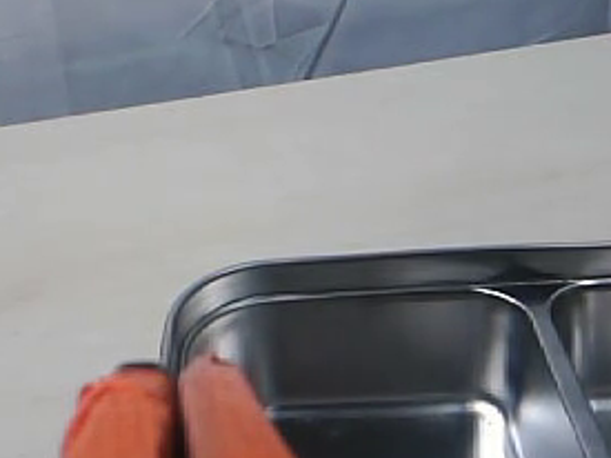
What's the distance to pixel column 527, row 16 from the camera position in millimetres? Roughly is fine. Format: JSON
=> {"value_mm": 836}
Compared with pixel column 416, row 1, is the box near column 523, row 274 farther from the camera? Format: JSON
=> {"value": false}
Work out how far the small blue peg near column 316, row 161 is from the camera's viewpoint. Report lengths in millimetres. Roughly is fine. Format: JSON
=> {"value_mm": null}
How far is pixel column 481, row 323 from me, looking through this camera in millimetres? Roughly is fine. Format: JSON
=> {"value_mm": 422}
